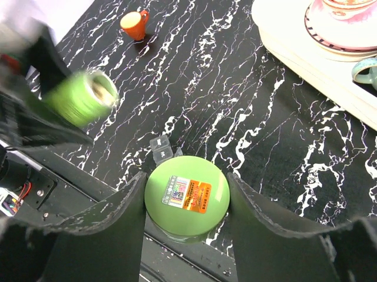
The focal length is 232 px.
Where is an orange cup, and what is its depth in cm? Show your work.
Position in the image: (133, 24)
Edges: (120, 21), (146, 27)
Apparent size = sqrt((146 - 120)^2 + (27 - 21)^2) = 27 px
Actual size: about 7.0 cm
Distance = focal length * actual size / apparent size = 232 * 7.0 / 27 = 60.1 cm
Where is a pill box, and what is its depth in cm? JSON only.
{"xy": [159, 145], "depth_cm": 47.7}
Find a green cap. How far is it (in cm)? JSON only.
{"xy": [187, 190], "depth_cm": 12.9}
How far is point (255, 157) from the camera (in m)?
0.441
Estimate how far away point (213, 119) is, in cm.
49.8
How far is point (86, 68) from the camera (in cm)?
67.0
